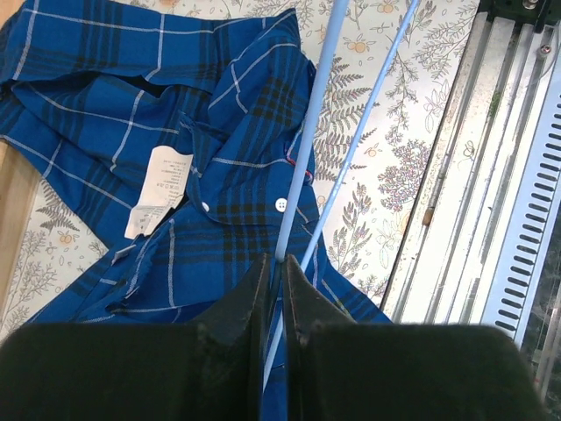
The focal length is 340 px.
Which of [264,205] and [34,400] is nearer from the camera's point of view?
[34,400]

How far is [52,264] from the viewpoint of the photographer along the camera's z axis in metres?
0.38

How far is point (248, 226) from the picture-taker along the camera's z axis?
0.932 feet

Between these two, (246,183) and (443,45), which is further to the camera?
(443,45)

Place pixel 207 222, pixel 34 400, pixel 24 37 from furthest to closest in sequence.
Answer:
pixel 24 37
pixel 207 222
pixel 34 400

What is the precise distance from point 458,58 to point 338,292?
0.28m

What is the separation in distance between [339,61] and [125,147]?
0.25 m

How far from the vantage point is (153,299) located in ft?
0.95

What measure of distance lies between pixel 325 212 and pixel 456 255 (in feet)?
0.45

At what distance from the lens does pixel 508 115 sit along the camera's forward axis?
0.35m

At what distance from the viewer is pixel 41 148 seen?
0.35 metres

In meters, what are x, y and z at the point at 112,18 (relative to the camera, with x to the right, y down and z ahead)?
(-0.190, -0.219, 0.375)

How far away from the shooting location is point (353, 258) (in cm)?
34.4

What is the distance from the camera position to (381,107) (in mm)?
367

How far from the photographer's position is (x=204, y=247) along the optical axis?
284 mm

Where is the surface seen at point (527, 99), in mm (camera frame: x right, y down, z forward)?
(256, -121, 352)

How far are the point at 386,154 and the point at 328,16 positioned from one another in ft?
0.59

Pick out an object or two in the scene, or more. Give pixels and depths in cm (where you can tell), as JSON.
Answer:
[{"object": "shirt", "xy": [132, 115], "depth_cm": 34.6}, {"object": "metal rail", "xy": [517, 202], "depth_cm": 33.6}, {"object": "wire", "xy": [316, 115]}]
